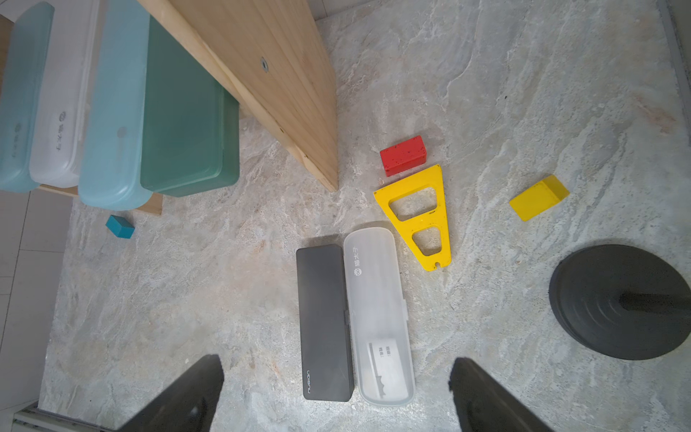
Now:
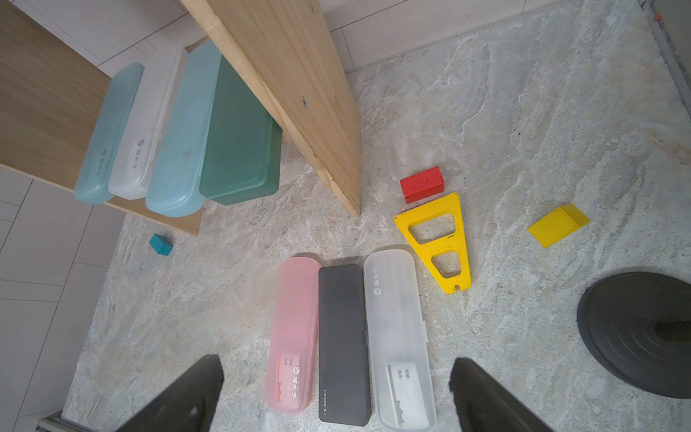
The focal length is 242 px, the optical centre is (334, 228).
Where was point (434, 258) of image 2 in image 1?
[415, 235]
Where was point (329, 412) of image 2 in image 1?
[313, 390]
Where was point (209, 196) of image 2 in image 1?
[156, 190]
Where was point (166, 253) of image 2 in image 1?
[128, 236]
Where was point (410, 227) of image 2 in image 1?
[391, 203]
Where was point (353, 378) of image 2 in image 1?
[336, 357]
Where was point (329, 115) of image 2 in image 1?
[297, 78]
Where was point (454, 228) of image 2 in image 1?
[435, 203]
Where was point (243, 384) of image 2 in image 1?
[226, 367]
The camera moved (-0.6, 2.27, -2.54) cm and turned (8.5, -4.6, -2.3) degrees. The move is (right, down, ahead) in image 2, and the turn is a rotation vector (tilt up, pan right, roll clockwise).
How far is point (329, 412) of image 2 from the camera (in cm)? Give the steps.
Match in image 1: (313, 390)
Lens distortion: small, but non-square pixels can throw off triangulation
Depth ≈ 32.6 cm
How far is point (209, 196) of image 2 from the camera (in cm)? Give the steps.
Match in image 1: (156, 190)
Lens distortion: small
Corrected for the turn = (156, 190) rotated by (-8.5, 4.6, 2.3) degrees = (187, 221)
Parallax in y = 221 - 196 = 25 px
Pixels from centre = 221 - 228 = -7 px
Depth = (focal length × move down - pixels from centre × move ahead) / parallax = (242 × 2.27 - (-7) × (-2.54)) / 25 = (549.34 - 17.78) / 25 = 531.56 / 25 = 21.3 cm
